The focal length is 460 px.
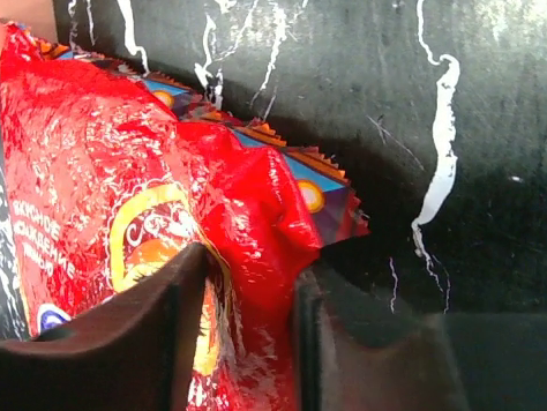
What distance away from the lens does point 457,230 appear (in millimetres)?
130

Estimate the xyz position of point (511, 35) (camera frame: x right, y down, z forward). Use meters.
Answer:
(0.057, -0.041, 0.108)

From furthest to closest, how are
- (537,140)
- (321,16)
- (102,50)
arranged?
(102,50) > (321,16) > (537,140)

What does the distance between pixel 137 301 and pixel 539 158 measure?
0.10 meters

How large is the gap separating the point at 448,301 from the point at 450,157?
0.04m

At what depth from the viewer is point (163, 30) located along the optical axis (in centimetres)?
18.5

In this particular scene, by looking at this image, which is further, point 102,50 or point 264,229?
point 102,50

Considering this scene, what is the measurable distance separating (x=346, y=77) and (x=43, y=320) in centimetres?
17.3

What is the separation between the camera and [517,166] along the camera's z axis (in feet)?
0.38

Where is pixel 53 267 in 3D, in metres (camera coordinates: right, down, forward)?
(-0.094, 0.026, 0.193)

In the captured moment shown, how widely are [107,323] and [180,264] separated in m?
0.04

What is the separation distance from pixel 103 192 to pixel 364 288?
99 millimetres

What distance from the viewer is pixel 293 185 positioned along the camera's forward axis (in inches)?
4.72

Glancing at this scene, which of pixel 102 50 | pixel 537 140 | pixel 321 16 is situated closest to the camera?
pixel 537 140

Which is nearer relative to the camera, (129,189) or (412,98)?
(412,98)

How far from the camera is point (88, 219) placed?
17.2 cm

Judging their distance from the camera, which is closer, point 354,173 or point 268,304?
point 268,304

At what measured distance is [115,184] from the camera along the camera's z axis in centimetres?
16.0

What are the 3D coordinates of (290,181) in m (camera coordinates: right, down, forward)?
(0.004, -0.006, 0.120)

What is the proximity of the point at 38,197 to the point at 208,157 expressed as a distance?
102 millimetres

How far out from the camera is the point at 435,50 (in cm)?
12.0

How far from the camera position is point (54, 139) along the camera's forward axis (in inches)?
7.01

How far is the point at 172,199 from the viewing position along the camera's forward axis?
0.473 ft
